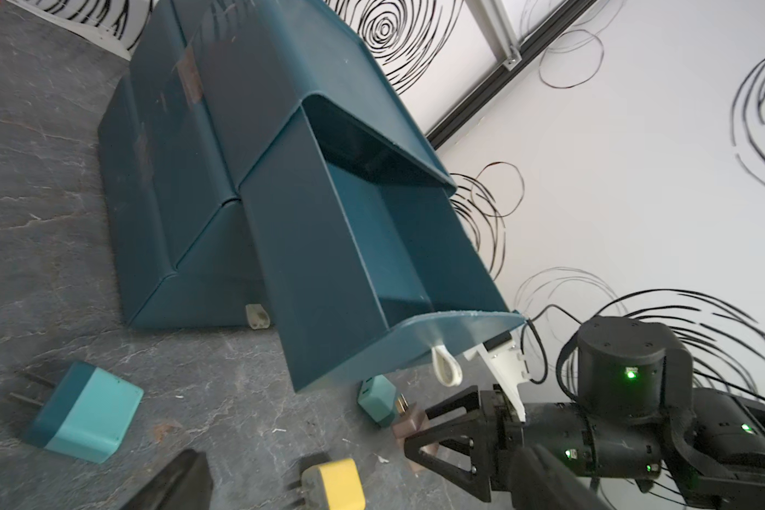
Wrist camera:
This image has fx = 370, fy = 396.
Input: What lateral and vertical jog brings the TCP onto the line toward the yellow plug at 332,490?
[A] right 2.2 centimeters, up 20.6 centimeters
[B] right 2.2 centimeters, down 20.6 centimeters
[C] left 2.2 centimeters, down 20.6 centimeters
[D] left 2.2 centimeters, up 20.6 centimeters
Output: C
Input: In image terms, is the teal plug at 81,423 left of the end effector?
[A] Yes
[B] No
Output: A
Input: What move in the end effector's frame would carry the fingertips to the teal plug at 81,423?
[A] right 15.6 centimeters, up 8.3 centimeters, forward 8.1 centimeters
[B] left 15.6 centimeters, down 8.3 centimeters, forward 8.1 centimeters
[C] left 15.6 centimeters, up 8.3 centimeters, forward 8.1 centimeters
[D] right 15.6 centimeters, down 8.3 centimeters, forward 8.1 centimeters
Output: B
